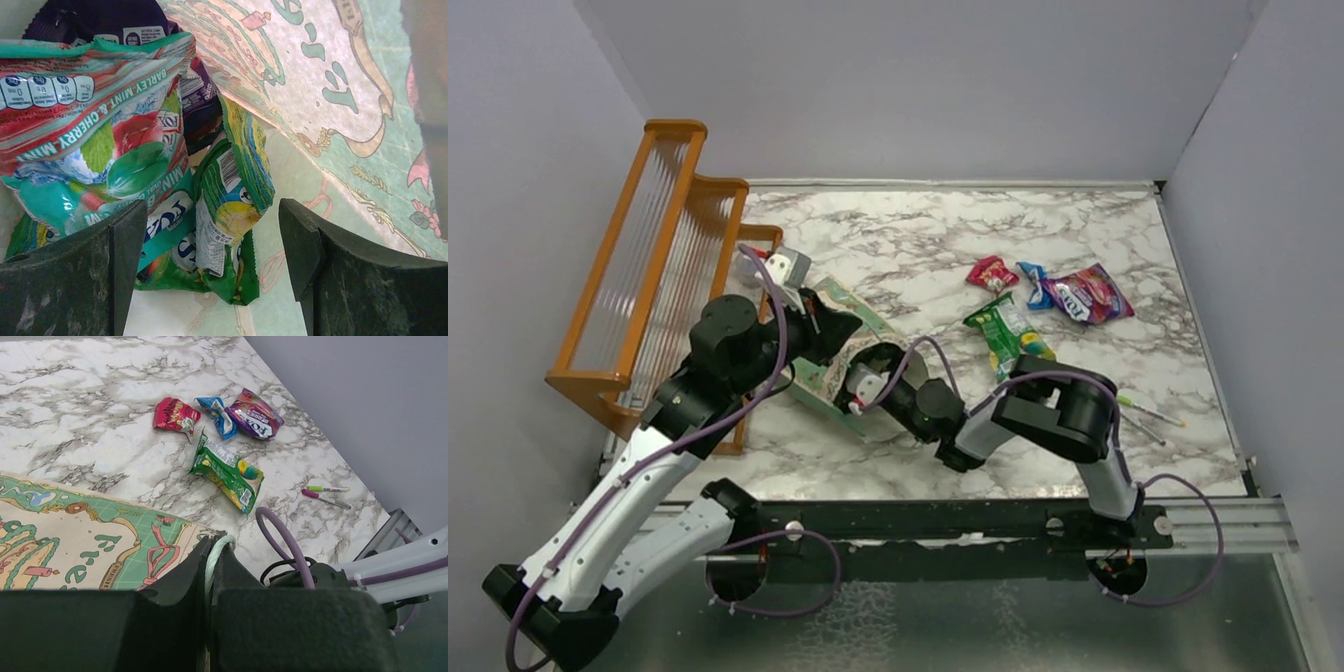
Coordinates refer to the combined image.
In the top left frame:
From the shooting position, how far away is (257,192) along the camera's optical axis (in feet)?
0.574

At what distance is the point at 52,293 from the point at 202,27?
0.175 meters

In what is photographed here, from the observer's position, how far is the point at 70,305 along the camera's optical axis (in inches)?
2.86

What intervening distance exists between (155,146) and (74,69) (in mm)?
62

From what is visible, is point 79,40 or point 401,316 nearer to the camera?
point 401,316

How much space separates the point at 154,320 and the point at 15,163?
0.141 m

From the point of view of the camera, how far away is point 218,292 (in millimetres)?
204

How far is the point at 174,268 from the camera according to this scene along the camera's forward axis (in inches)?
8.22

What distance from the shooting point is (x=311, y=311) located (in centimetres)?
9.7

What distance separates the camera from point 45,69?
12.6 centimetres

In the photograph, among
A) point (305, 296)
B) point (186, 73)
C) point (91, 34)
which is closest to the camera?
point (305, 296)

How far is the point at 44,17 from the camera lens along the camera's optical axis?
0.578 feet

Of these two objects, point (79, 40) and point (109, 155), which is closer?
point (109, 155)

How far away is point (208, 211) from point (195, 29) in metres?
0.128

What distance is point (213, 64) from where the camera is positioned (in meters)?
0.225

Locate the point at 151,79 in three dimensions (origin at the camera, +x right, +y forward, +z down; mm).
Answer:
(-44, 166, -54)

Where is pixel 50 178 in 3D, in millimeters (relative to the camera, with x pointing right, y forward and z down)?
(-87, 137, 5)
